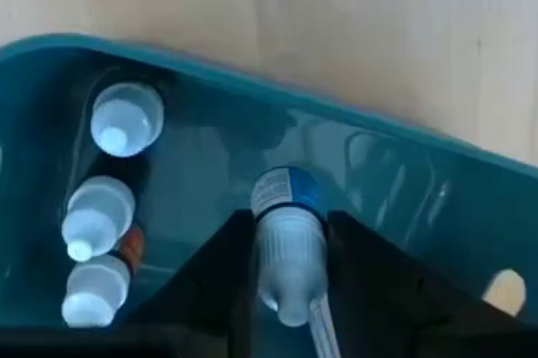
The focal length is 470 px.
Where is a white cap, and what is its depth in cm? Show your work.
Position in the image: (99, 276)
Endpoints: (68, 285), (124, 298)
Apparent size = √((124 - 68)² + (298 - 285)²) = 57 px
Real size ≈ 1.6 cm
Distance = focal length × real size / apparent size = 470 × 1.6 / 57 = 13.2 cm
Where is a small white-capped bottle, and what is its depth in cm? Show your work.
Position in the image: (128, 111)
Endpoints: (127, 82), (127, 155)
Apparent size = 155 - 82 = 73 px
Real size ≈ 1.9 cm
Distance = focal length × real size / apparent size = 470 × 1.9 / 73 = 12.2 cm
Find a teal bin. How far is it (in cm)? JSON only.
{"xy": [479, 213], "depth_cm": 15.0}
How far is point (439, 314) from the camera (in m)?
0.062
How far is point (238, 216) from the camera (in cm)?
10.1
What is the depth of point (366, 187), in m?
0.168
